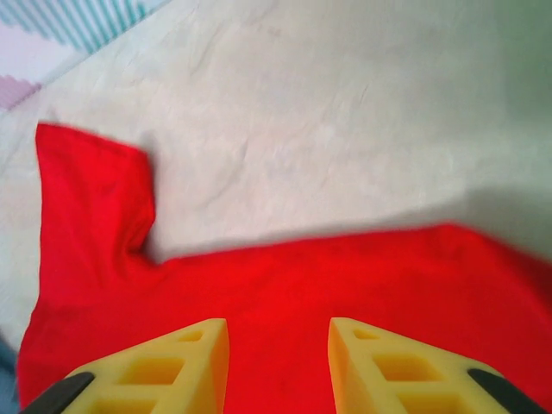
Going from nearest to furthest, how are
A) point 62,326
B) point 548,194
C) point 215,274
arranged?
point 548,194 → point 215,274 → point 62,326

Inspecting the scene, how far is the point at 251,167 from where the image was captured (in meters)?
0.209

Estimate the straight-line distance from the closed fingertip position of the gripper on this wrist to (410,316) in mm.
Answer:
95

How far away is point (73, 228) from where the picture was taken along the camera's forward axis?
32.0 cm

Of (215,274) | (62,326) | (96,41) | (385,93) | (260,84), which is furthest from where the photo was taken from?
(62,326)

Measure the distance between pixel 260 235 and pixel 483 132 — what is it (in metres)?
0.127

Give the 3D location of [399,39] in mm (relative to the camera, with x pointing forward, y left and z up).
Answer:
(158, -60, 80)

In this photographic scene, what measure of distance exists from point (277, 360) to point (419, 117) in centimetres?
15.2

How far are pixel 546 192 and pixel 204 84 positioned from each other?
0.195m

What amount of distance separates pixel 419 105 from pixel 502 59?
3.5 centimetres

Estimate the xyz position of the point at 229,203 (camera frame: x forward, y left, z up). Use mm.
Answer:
(219, 27, 3)

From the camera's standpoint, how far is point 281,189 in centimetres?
19.8

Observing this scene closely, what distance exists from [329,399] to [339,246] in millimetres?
85

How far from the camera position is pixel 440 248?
0.152 m

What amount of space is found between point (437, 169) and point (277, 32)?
0.386ft

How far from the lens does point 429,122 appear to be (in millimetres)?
153

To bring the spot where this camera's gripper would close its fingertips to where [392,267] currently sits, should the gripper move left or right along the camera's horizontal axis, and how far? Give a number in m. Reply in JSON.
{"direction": "right", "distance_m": 0.057}

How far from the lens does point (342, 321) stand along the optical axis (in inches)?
3.39

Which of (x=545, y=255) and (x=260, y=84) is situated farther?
(x=260, y=84)

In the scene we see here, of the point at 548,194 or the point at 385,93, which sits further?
the point at 385,93

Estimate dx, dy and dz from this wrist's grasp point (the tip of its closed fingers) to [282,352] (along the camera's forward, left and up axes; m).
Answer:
(0.103, -0.005, -0.049)

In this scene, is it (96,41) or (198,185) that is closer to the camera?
(198,185)

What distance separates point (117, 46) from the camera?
0.902ft

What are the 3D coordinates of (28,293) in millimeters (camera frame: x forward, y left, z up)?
(392, 285, -100)

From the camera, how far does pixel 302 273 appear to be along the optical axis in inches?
7.50

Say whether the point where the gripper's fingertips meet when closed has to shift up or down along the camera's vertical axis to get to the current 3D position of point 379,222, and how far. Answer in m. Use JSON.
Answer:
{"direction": "up", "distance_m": 0.028}

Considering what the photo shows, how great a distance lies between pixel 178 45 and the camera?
0.779 feet
